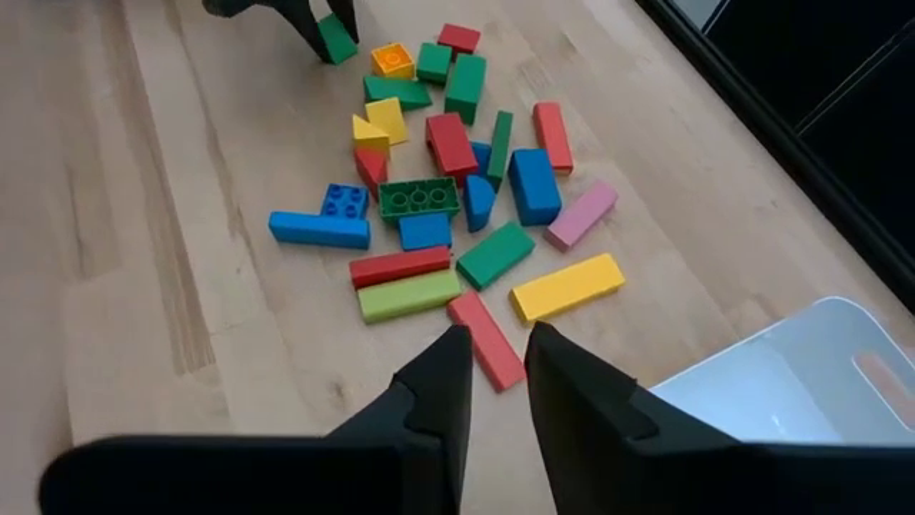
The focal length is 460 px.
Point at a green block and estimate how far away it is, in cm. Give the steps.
Position in the image: (506, 245)
Opposite edges: (483, 239), (506, 270)
Span in pixels = sqrt((506 - 483)^2 + (270 - 239)^2) = 39 px
Physical span ≈ 3.1 cm
Depth = focal length * physical span / span in pixels = 460 * 3.1 / 39 = 36.6 cm
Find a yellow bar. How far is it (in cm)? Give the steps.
Position in the image: (589, 279)
Opposite edges: (560, 271), (574, 305)
Span in pixels = sqrt((574 - 560)^2 + (305 - 271)^2) = 37 px
Physical span ≈ 2.9 cm
Depth = focal length * physical span / span in pixels = 460 * 2.9 / 37 = 36.1 cm
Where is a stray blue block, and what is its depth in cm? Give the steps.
Position in the image: (532, 178)
Opposite edges: (524, 149), (544, 224)
Span in pixels = sqrt((544 - 524)^2 + (224 - 149)^2) = 78 px
Physical span ≈ 6.7 cm
Depth = focal length * physical span / span in pixels = 460 * 6.7 / 78 = 39.5 cm
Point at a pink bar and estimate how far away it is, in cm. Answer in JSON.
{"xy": [582, 213], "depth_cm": 39.4}
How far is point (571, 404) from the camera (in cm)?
7.6
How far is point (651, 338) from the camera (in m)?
0.365
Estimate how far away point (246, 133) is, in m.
0.417
